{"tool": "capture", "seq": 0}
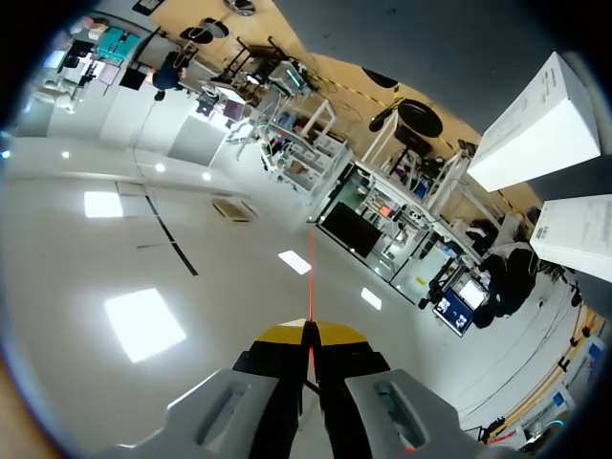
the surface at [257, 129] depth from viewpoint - 2.4 m
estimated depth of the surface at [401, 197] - 1.7 m
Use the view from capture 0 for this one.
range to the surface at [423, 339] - 3.6 m
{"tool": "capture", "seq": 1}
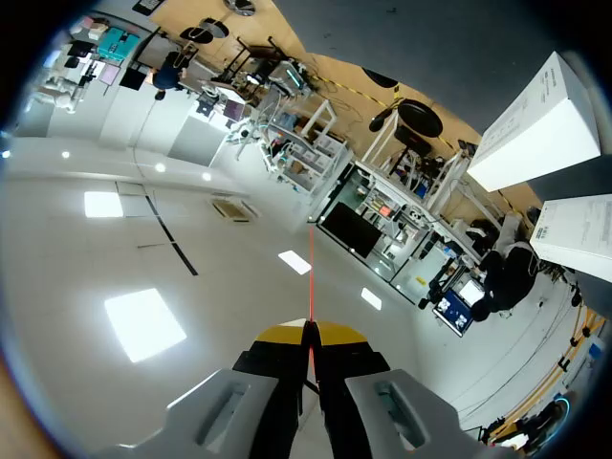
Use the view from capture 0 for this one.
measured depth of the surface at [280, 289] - 2.9 m
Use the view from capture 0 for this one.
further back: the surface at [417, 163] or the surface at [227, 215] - the surface at [227, 215]
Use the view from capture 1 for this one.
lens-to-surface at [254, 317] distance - 2.1 m
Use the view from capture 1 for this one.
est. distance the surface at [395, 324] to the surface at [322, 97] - 4.7 m
